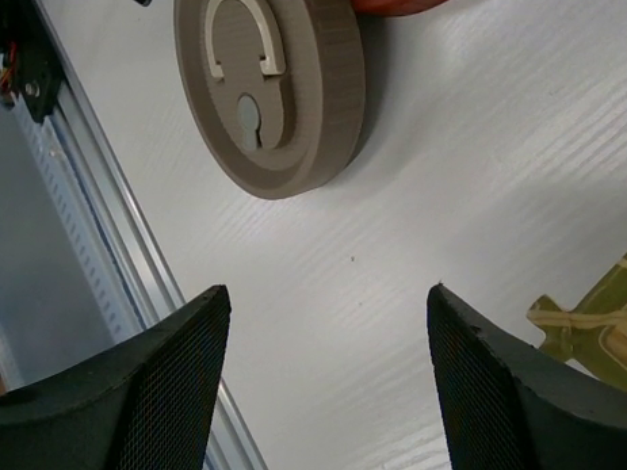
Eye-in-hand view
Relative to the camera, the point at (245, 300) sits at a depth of 12.3 inches.
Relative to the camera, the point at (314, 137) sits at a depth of 7.9 inches.
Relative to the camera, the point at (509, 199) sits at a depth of 7.1 inches.
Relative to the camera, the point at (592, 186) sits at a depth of 6.3 inches.
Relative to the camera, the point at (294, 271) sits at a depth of 10.8 inches.
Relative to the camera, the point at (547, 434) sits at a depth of 2.6 inches.
